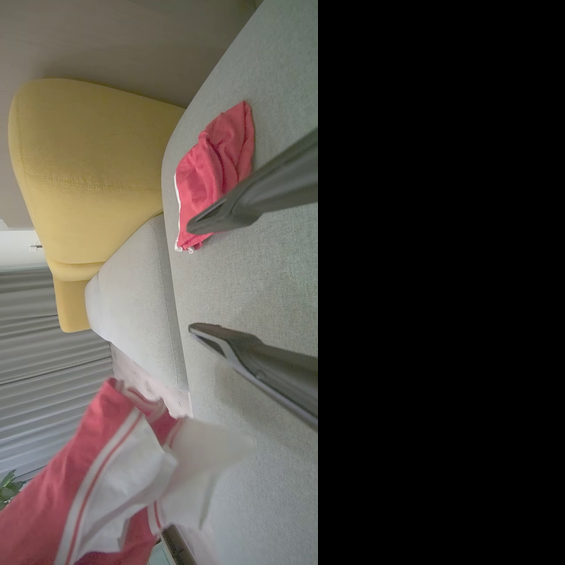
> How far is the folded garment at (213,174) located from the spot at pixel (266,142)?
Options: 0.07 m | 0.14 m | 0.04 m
0.07 m
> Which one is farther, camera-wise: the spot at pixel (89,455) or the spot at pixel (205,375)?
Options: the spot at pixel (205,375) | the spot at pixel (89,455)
the spot at pixel (205,375)
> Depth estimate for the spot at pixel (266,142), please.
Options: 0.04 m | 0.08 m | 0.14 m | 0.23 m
0.23 m
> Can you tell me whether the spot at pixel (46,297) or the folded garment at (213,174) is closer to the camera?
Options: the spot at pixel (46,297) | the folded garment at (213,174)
the folded garment at (213,174)
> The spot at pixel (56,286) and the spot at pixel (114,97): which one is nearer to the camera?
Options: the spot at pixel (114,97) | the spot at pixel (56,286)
the spot at pixel (114,97)
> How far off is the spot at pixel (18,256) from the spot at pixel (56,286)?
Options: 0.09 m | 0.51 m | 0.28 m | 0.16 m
0.51 m
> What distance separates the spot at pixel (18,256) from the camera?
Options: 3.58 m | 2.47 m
2.47 m
